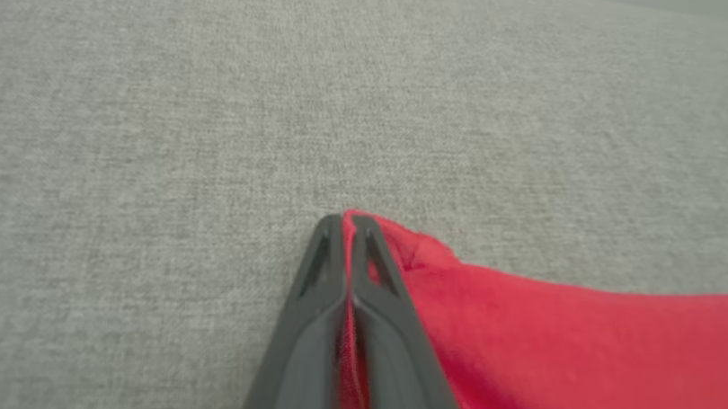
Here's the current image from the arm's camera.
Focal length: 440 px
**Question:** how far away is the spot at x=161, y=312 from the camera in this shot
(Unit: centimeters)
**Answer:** 8.9

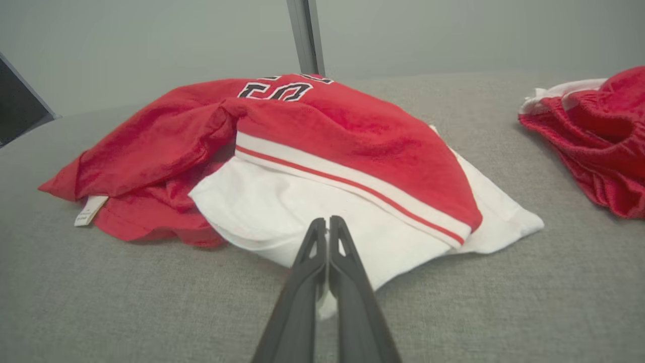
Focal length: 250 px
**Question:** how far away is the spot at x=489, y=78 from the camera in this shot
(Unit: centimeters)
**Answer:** 31.4

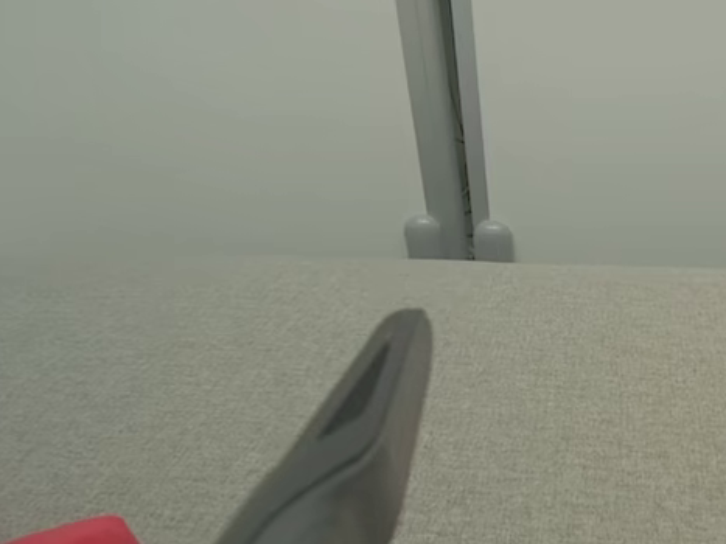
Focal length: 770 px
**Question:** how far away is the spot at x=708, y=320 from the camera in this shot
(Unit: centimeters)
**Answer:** 35.7

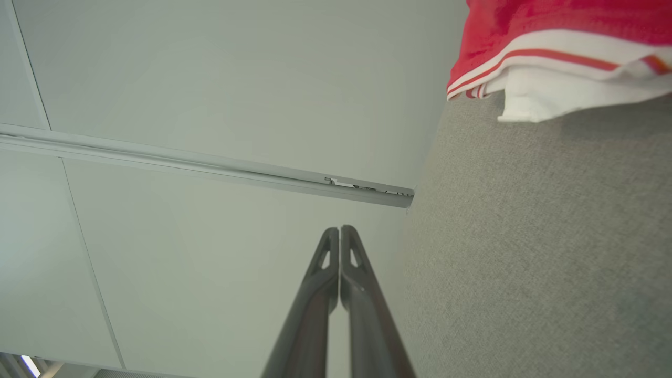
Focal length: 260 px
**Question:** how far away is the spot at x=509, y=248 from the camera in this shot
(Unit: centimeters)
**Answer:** 18.9

